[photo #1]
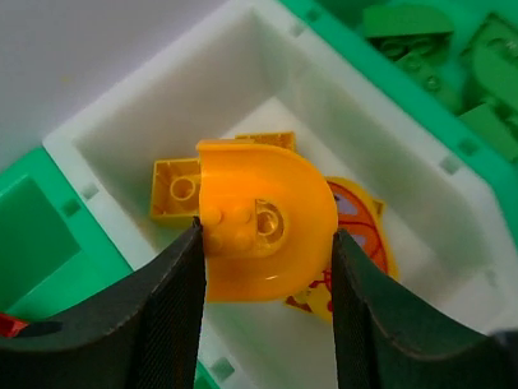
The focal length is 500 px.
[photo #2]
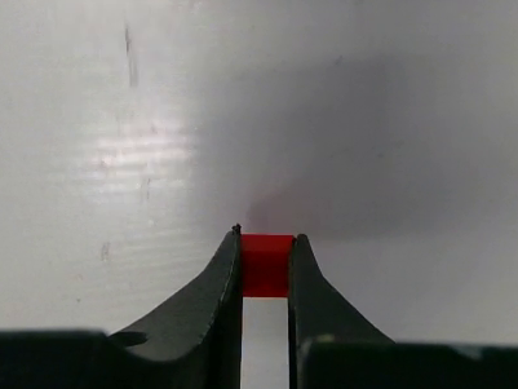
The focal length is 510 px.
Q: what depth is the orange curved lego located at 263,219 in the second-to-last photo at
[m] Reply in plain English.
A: Roughly 0.148 m from the viewpoint.
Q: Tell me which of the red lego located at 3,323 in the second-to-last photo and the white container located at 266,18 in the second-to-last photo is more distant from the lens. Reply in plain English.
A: The red lego sits farther back.
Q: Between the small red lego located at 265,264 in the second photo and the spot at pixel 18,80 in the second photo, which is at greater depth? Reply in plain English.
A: the spot at pixel 18,80 in the second photo
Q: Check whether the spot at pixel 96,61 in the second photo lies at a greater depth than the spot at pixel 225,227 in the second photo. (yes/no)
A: no
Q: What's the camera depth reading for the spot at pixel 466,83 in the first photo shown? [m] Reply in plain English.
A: I'd estimate 0.256 m.
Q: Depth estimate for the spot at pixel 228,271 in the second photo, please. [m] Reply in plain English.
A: 0.111 m.
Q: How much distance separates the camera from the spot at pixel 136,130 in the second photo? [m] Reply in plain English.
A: It's about 0.150 m away.
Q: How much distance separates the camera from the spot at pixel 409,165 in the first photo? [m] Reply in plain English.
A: Around 0.201 m.
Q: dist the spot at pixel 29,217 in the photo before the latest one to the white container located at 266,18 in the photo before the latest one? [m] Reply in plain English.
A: The distance is about 0.140 m.
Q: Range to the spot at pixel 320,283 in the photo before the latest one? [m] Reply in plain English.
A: Roughly 0.214 m from the viewpoint.
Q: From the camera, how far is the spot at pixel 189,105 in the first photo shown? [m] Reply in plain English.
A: The camera is 0.249 m from the spot at pixel 189,105 in the first photo shown.
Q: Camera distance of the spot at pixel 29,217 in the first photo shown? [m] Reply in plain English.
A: The spot at pixel 29,217 in the first photo shown sits about 0.233 m away.
